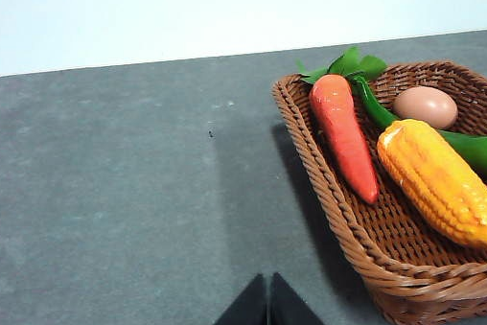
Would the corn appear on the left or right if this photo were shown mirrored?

left

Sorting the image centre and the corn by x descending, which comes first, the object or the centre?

the object

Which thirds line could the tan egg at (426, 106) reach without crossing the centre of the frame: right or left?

right

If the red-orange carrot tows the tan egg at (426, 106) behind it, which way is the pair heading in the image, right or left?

left

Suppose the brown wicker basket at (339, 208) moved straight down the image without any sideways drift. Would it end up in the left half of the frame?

no

